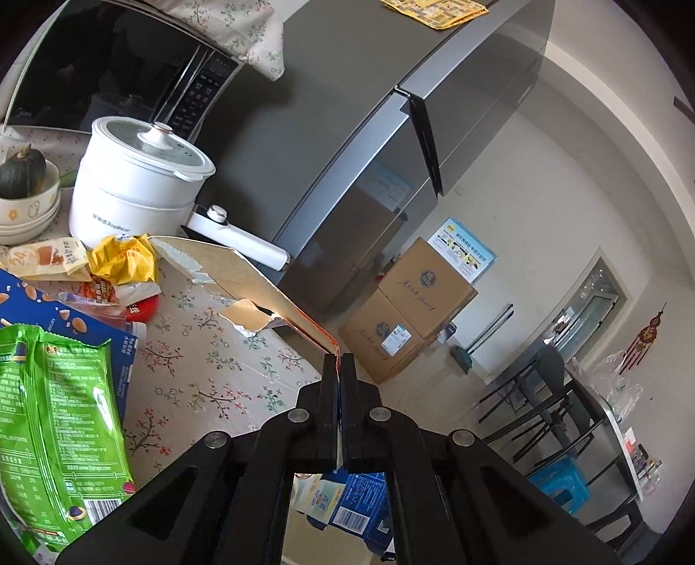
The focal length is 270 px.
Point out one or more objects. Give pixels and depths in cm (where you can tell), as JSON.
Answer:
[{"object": "yellow wrapper", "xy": [123, 260], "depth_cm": 27.5}, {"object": "grey fridge", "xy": [369, 108], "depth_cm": 48.5}, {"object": "squash", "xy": [21, 174]}, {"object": "flowered table", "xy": [209, 382], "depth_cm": 31.0}, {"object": "microwave", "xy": [109, 64]}, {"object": "white electric pot", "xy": [138, 182], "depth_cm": 25.4}]

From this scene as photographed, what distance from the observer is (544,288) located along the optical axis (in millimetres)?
2295

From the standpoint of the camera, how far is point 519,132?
7.163 feet

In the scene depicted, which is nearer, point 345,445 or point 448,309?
point 345,445

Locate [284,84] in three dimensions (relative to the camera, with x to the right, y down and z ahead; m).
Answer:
(-0.150, -0.566, 0.550)

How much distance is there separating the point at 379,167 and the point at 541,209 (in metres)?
2.786

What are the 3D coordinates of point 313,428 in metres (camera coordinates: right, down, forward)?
(-0.008, 0.043, 0.078)

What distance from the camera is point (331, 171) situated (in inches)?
21.17

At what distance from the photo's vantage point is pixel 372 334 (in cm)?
126.8

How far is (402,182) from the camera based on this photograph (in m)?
0.712

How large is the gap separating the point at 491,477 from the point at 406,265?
1201 mm

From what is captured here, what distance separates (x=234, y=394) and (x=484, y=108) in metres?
1.098

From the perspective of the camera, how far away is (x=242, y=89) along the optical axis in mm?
594

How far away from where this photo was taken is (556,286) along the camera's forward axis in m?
2.224

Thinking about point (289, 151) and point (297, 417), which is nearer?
point (297, 417)

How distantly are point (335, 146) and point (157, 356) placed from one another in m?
0.526

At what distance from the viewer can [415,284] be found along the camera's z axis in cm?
117.7
